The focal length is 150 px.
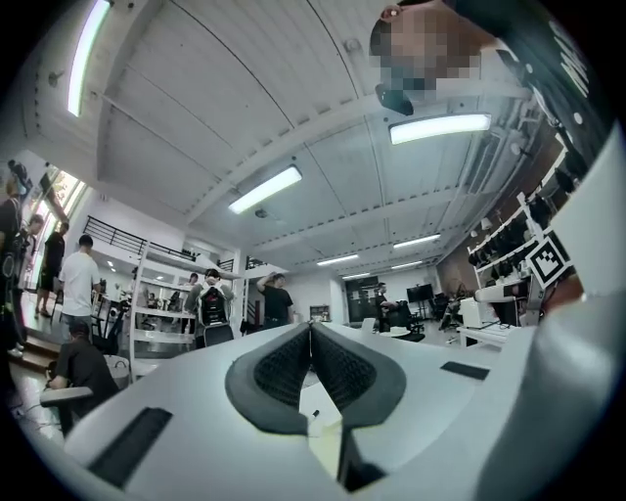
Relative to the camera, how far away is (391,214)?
2.56m

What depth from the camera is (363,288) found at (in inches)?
250.09

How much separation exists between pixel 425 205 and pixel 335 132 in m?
2.15

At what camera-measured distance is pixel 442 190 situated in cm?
208.0

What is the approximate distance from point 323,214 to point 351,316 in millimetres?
5167

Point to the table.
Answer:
(311,396)

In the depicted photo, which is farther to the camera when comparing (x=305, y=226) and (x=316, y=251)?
(x=316, y=251)

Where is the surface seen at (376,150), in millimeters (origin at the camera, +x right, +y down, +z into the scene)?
(837, -1266, 1548)

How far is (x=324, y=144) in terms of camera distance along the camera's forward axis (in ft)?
4.95

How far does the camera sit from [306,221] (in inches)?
120.15

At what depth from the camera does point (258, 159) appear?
1516mm

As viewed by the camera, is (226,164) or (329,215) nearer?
(226,164)

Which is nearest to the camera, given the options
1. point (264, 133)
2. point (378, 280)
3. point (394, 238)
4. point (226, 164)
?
point (264, 133)

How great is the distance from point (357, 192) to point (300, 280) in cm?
452.7

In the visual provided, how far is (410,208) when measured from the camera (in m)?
2.41

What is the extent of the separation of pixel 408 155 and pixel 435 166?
0.59 metres

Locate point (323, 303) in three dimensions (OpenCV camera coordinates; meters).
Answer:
(0.555, 2.066, 5.601)

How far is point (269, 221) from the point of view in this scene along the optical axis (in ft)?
9.76
